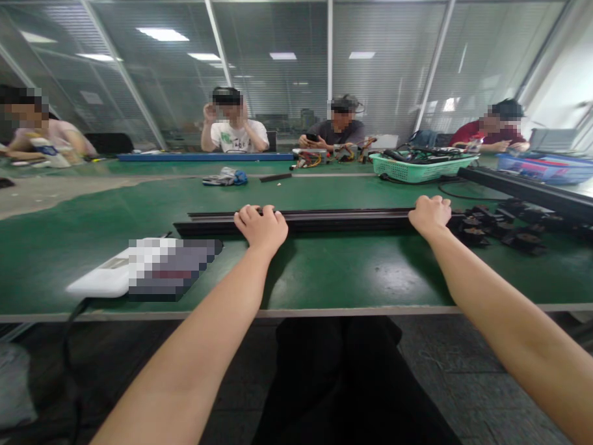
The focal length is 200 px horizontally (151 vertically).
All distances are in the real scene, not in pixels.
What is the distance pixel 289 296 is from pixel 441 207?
0.347 meters

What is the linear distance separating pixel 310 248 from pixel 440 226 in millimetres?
240

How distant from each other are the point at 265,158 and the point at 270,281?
1.182 m

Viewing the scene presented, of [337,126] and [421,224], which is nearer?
[421,224]

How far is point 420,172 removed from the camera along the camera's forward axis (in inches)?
27.73

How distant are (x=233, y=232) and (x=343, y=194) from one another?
41.5 cm

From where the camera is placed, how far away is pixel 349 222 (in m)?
0.437

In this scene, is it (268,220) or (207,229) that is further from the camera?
(207,229)

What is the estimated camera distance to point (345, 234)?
41.7 centimetres

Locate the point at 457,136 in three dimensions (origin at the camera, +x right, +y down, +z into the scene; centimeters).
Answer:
(138.0, -97.7, 158.3)

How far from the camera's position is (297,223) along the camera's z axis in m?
0.447

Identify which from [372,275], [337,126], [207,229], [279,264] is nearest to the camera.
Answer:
[372,275]

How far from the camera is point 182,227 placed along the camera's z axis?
1.571 ft

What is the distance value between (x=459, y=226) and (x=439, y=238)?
0.603 feet

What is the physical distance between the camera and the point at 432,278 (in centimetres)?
29.8

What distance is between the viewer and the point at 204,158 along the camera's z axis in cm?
139.6

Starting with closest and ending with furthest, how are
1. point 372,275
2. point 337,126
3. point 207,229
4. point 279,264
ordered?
point 372,275, point 279,264, point 207,229, point 337,126

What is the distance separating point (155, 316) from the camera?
0.916 ft

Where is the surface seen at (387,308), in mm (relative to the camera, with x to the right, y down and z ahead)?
(120, 153, 252)

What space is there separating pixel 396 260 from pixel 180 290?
0.343m

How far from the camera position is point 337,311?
257 mm

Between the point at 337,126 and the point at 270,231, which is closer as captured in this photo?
the point at 270,231

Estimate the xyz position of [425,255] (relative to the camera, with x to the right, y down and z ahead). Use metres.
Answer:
(0.244, 0.084, 0.351)
